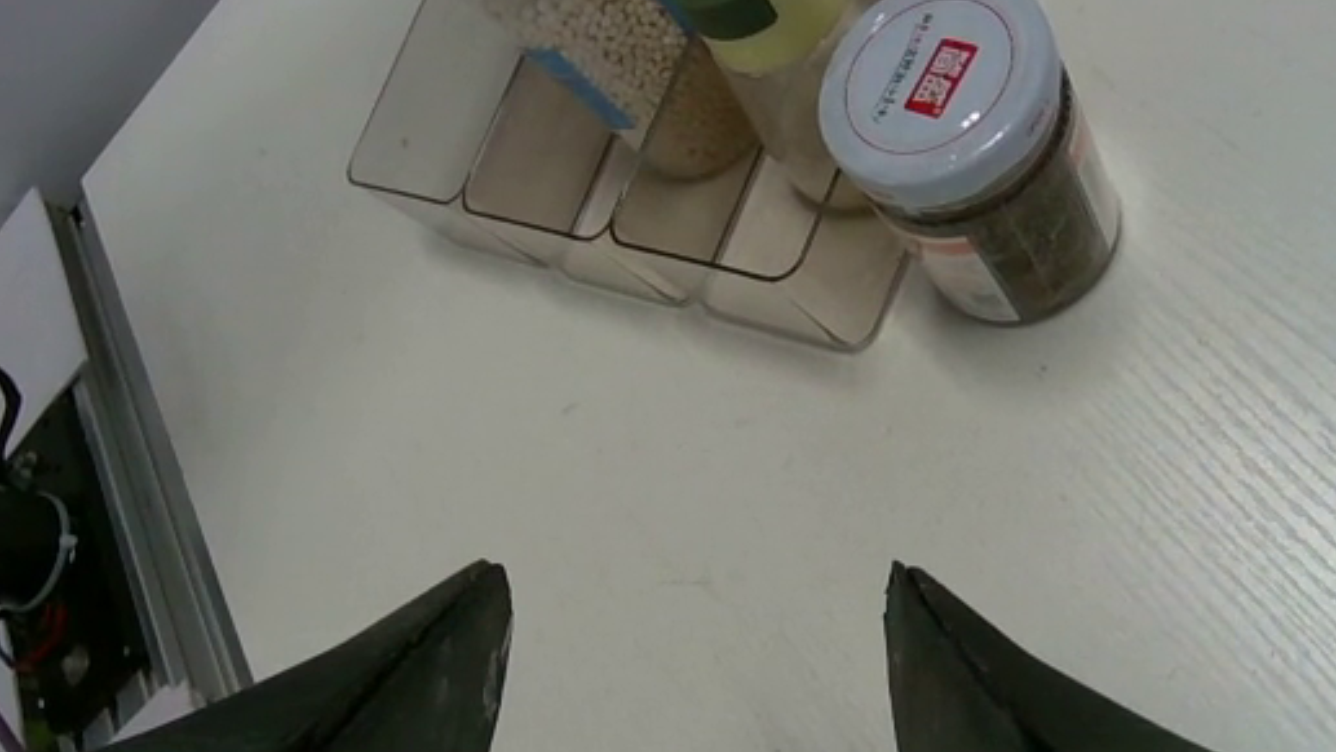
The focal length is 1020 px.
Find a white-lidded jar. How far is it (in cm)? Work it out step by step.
Location: (949, 109)
Edges: (867, 193), (1079, 110)
Apparent size = √((1079 − 867)² + (193 − 110)²) = 228 px
Physical size ≈ 5.8 cm
Depth = focal length × physical size / apparent size = 1020 × 5.8 / 228 = 25.9 cm
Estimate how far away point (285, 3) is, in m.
0.605
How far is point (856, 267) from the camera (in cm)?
33.2
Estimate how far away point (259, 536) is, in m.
0.490
